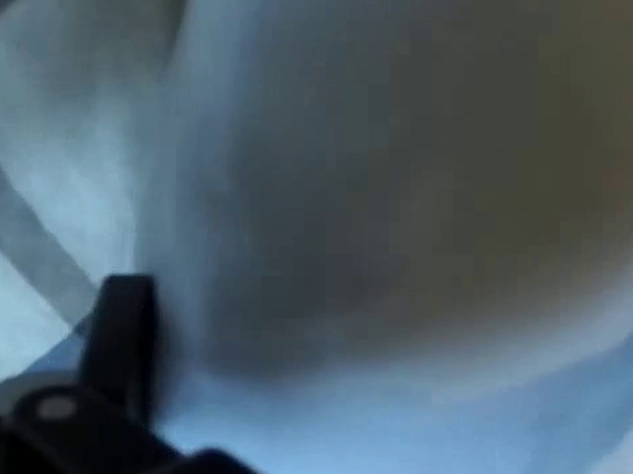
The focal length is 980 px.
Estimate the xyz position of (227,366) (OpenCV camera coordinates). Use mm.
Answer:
(-14, 20, 147)

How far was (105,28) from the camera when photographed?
152 mm

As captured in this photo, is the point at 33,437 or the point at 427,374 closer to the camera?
the point at 33,437

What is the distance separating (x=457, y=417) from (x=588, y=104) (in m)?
0.053

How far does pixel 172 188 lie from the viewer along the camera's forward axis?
0.142 metres

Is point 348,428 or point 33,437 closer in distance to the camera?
point 33,437

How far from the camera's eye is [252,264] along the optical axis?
0.457 feet

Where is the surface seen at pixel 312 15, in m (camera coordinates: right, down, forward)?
(-0.001, -0.028, 0.122)

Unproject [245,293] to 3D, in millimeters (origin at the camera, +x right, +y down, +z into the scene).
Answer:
(-10, 8, 141)

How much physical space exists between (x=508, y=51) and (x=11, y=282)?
0.097 metres

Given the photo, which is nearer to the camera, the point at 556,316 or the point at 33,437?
the point at 33,437

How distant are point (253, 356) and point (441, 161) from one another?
0.040 meters

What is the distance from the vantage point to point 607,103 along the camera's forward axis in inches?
5.35

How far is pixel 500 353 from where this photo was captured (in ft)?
0.503

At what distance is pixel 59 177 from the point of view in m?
0.166

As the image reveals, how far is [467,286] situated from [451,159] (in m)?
0.021

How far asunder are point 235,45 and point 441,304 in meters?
0.049

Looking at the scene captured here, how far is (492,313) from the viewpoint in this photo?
149 mm

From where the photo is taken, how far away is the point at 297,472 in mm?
155

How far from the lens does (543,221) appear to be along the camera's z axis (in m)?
0.143
